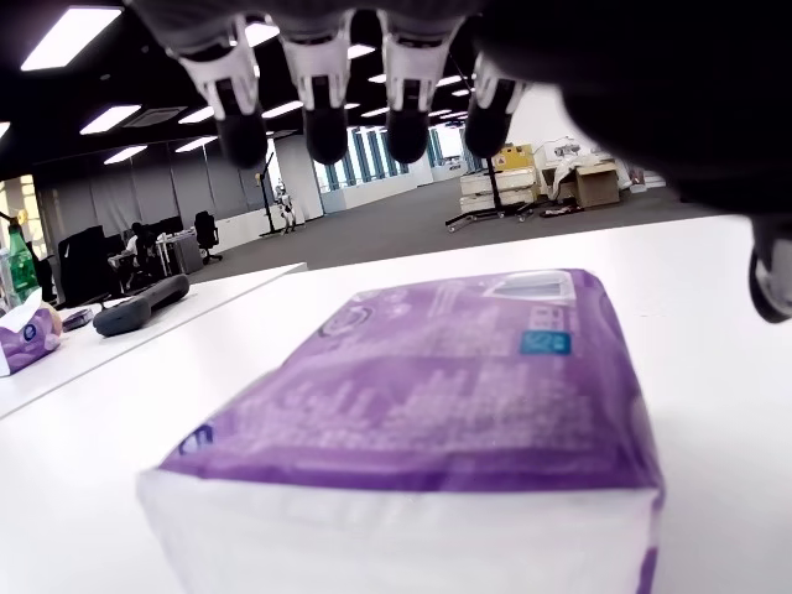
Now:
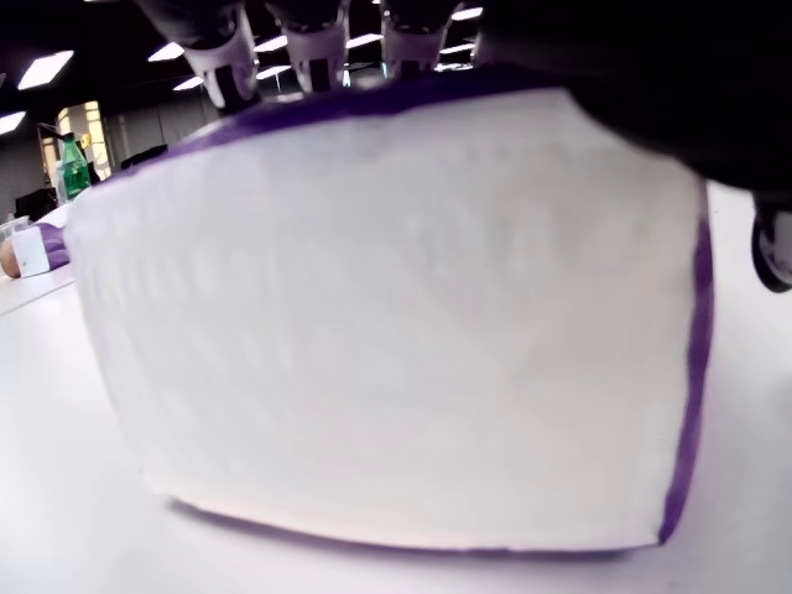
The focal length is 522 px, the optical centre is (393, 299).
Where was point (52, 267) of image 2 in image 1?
[13, 371]
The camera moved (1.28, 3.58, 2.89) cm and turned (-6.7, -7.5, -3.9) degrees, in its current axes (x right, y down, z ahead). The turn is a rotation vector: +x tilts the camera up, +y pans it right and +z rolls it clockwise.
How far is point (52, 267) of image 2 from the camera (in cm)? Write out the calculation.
Match in image 1: (13, 371)
Lens distortion: too large to triangulate
Estimated depth ≈ 54.7 cm
